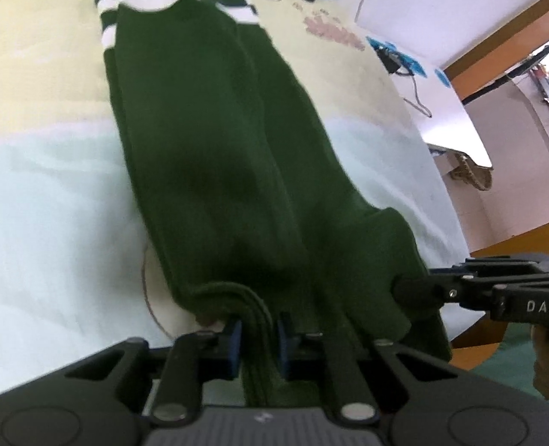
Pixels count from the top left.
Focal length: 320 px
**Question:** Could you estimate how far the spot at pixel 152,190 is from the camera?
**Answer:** That's 19.7 cm.

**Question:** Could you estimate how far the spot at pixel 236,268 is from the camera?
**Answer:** That's 19.6 cm.

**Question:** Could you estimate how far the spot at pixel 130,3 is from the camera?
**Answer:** That's 24.3 cm.

